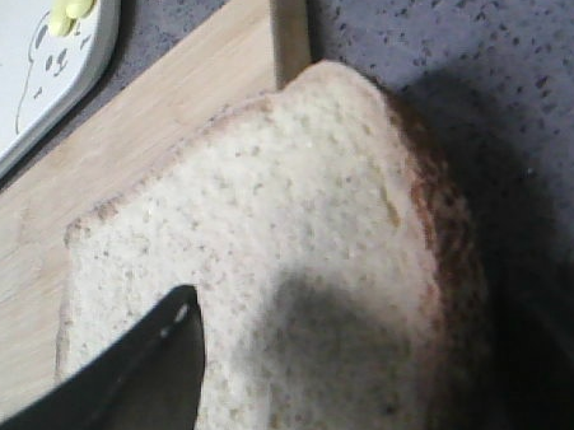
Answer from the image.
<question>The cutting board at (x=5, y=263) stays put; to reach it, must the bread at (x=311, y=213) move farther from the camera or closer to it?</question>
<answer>Farther</answer>
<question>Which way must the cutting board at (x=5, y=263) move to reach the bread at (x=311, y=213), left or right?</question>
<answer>Right</answer>
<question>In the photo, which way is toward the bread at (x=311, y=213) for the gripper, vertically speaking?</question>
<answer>Up</answer>
